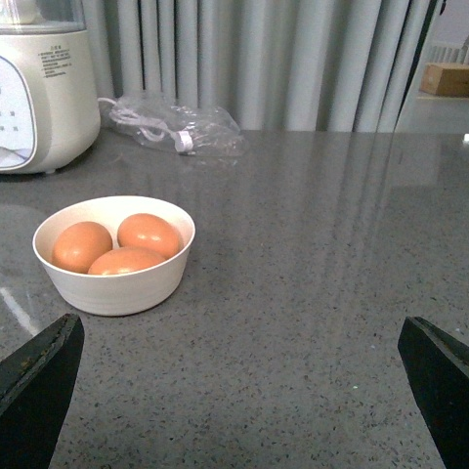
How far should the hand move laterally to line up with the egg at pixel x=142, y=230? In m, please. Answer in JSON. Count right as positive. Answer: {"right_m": -0.056}
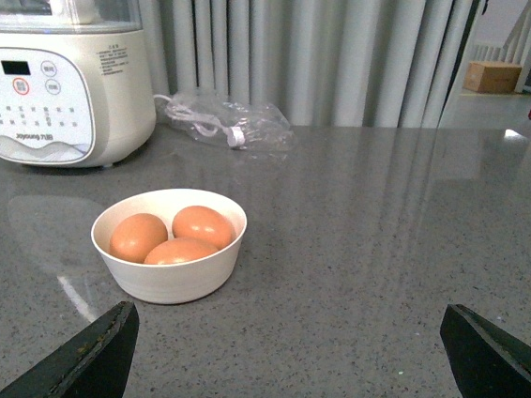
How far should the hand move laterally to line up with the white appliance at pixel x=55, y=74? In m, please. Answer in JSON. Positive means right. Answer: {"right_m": -0.227}
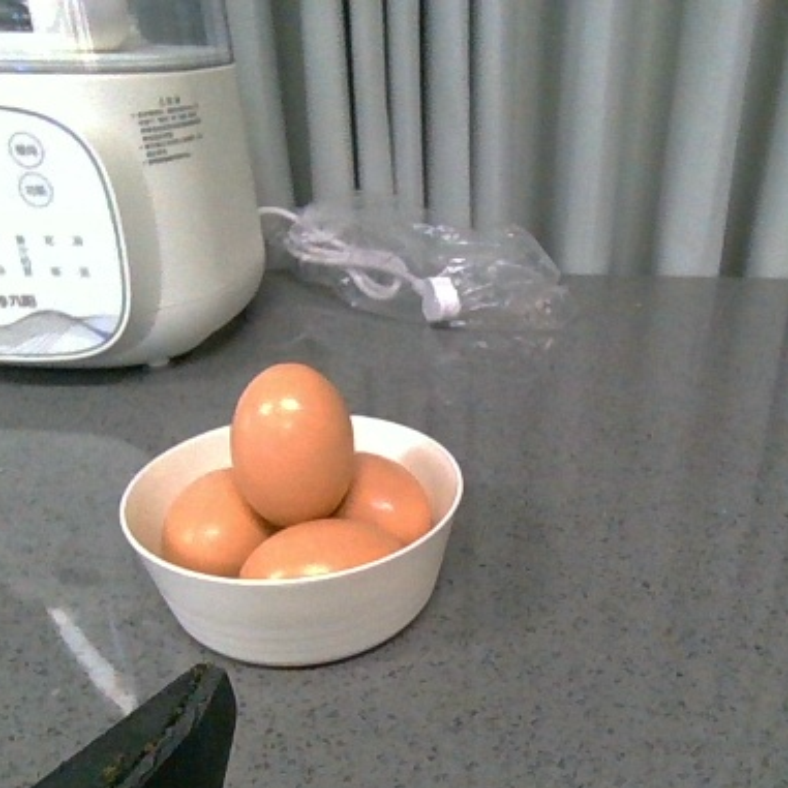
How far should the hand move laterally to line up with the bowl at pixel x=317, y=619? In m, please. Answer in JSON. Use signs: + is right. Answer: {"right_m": -0.062}
